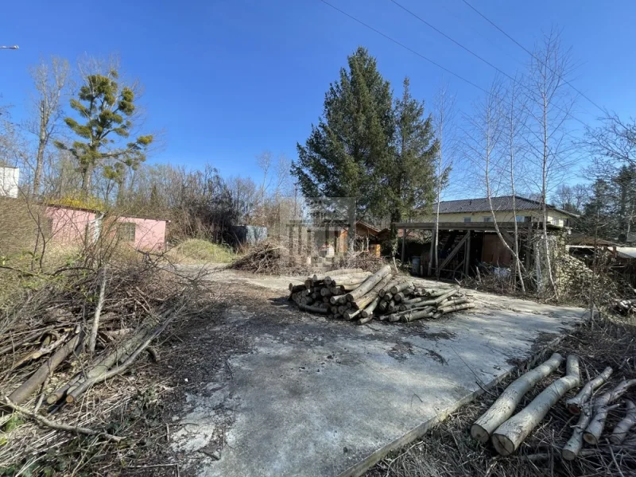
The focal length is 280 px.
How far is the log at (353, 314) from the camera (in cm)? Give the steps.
Edge pixels: (342, 317), (361, 309)
Actual size ≈ 35.8 cm
Size in pixels = sqrt((361 - 342)^2 + (317 - 309)^2) = 21 px
Distance from the camera = focal length * actual size / size in pixels = 280 * 35.8 / 21 = 477.3 cm
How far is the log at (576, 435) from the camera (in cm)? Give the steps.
Edge pixels: (590, 411), (565, 459)
Actual size ≈ 38.9 cm
Size in pixels = sqrt((590 - 565)^2 + (459 - 411)^2) = 54 px
Distance from the camera = focal length * actual size / size in pixels = 280 * 38.9 / 54 = 201.7 cm
